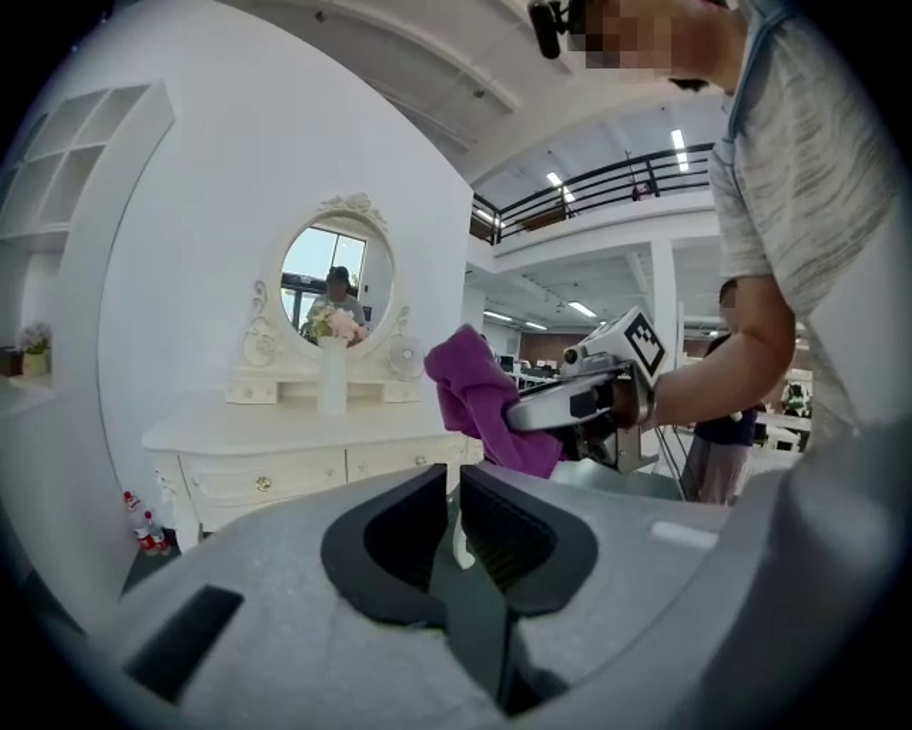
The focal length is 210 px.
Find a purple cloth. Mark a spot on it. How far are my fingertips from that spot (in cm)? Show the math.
Where the fingertips would meet: at (471, 460), depth ≈ 11.0 cm
Purple cloth: at (473, 387), depth ≈ 16.6 cm
Forward = object depth - fingertip depth = 16.6 - 11.0 = 5.6 cm
Right of the fingertips ≈ 0.6 cm
Down from the fingertips ≈ -3.4 cm
Distance = sqrt(forward^2 + right^2 + down^2) = sqrt(5.6^2 + 0.6^2 + (-3.4)^2) = 6.6 cm
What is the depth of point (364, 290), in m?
0.843
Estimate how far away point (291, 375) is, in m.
0.630
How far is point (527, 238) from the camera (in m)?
2.865
